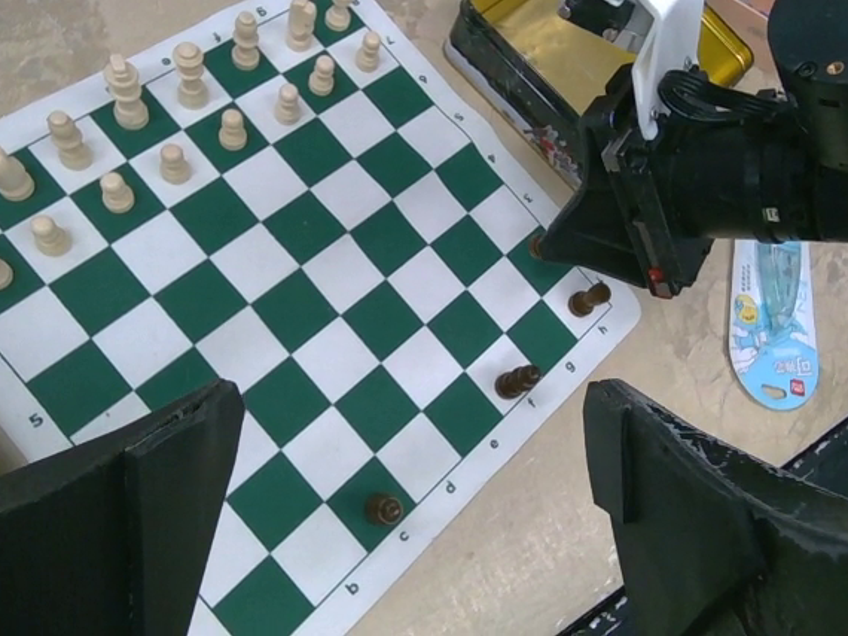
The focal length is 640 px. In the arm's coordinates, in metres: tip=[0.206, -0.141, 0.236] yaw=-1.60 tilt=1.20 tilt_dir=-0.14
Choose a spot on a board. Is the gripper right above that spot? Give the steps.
Board: at (325, 276)
Where the gripper would land: (322, 466)
Error right in the image ≈ -0.007 m
Error up in the image ≈ 0.110 m
Image right, in the arm's axes = (cos(yaw), sin(yaw)) = (cos(-1.60), sin(-1.60)) = (-0.029, -1.000)
Image up, in the arm's axes = (-sin(yaw), cos(yaw)) = (1.000, -0.029)
Move = error right · image right + error up · image up = -0.007 · (-0.029, -1.000) + 0.110 · (1.000, -0.029) = (0.110, 0.004) m
Goal = tip + move = (0.206, -0.141) + (0.110, 0.004) = (0.316, -0.137) m
Length of the move = √(0.110² + 0.004²) = 0.110 m
Lined up (within 0.02 m)? 0.110 ≥ 0.02, so no
